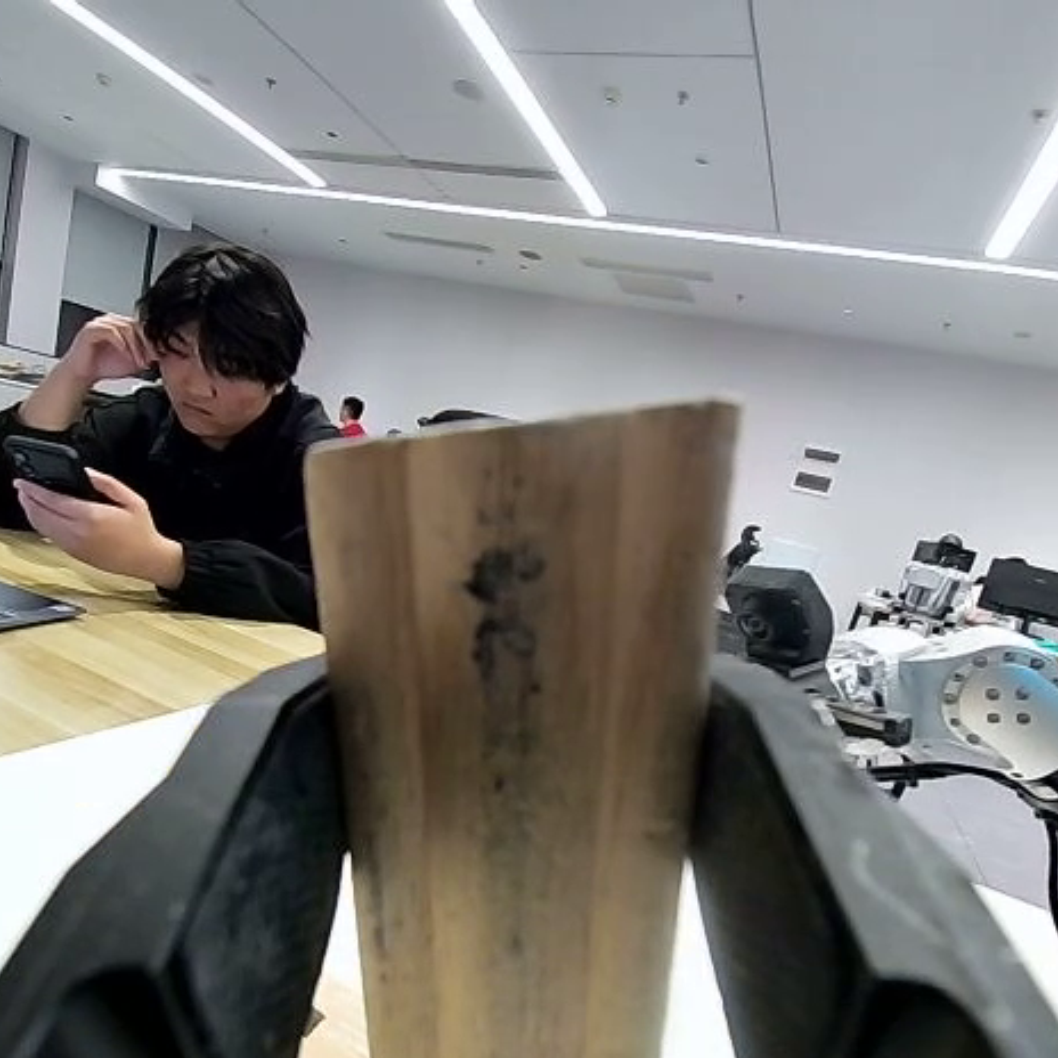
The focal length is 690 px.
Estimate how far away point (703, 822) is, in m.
0.078
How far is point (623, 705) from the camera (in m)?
0.074
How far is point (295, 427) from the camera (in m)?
0.945
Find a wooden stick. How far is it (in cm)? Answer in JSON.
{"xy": [514, 571], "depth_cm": 6.9}
